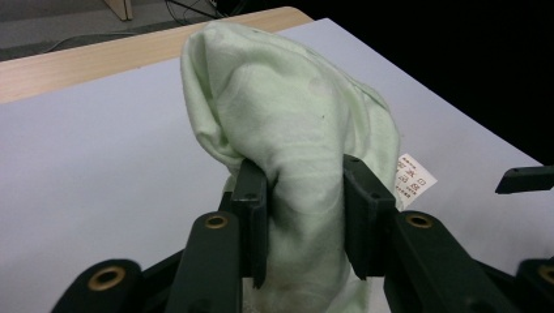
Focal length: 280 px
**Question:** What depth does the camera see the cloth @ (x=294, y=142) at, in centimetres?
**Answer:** 8.2 centimetres

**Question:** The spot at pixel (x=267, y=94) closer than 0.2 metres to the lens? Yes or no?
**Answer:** yes

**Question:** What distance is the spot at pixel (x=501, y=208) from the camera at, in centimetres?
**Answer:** 36.5 centimetres

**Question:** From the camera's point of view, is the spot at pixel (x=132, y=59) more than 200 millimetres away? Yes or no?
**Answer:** yes

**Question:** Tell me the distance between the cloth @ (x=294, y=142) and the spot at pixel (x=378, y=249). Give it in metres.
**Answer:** 0.036 metres

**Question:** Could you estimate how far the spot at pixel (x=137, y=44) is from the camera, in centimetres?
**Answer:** 44.5 centimetres

